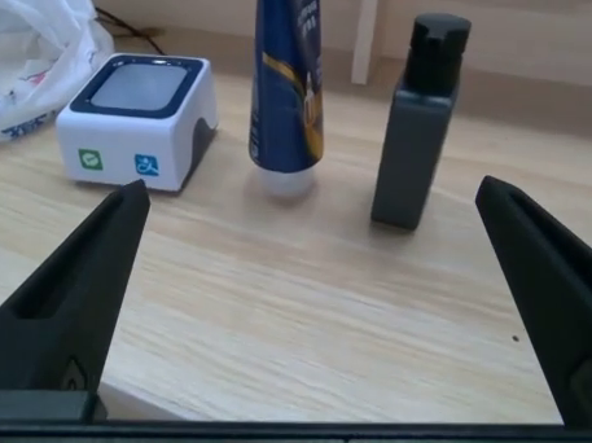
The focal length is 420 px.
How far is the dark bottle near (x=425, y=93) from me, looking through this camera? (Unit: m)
0.241 meters
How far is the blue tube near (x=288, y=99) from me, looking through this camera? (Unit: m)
0.273 meters
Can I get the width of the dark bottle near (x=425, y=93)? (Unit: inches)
1.3 inches
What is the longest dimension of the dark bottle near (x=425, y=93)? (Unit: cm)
14.2 centimeters
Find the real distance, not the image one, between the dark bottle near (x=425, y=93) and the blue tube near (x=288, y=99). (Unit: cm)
8.5 centimeters
